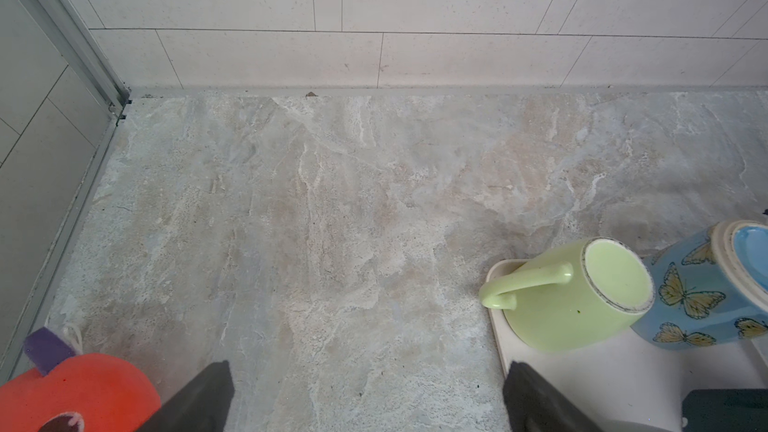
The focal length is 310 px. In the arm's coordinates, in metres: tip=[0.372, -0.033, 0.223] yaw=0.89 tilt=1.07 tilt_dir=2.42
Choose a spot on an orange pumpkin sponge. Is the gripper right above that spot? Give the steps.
Orange pumpkin sponge: at (48, 409)
Going straight down, the gripper lands at: (346, 413)
Offset right in the image ≈ -0.180 m
Offset up in the image ≈ -0.002 m
Image right, in the arm's axes = (cos(yaw), sin(yaw)) = (cos(0.89), sin(0.89)) = (0.629, 0.777)
Image up, in the arm's axes = (-sin(yaw), cos(yaw)) = (-0.777, 0.629)
Move = offset right · image right + offset up · image up = -0.180 · (0.629, 0.777) + (-0.002) · (-0.777, 0.629) = (-0.112, -0.141) m
Goal = tip + move = (0.372, -0.033) + (-0.112, -0.141) = (0.260, -0.174) m
Distance to move = √((-0.112)² + (-0.141)²) = 0.180 m
Lined up (within 0.02 m)? 0.180 ≥ 0.02, so no
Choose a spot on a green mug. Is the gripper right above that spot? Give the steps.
Green mug: at (577, 293)
Going straight down, the gripper lands at: (346, 413)
Offset right in the image ≈ 0.175 m
Offset up in the image ≈ 0.068 m
Image right, in the arm's axes = (cos(yaw), sin(yaw)) = (cos(0.89), sin(0.89)) = (0.629, 0.777)
Image up, in the arm's axes = (-sin(yaw), cos(yaw)) = (-0.777, 0.629)
Move = offset right · image right + offset up · image up = 0.175 · (0.629, 0.777) + 0.068 · (-0.777, 0.629) = (0.057, 0.179) m
Goal = tip + move = (0.372, -0.033) + (0.057, 0.179) = (0.429, 0.146) m
Distance to move = √(0.057² + 0.179²) = 0.188 m
Lined up (within 0.02 m)? 0.188 ≥ 0.02, so no
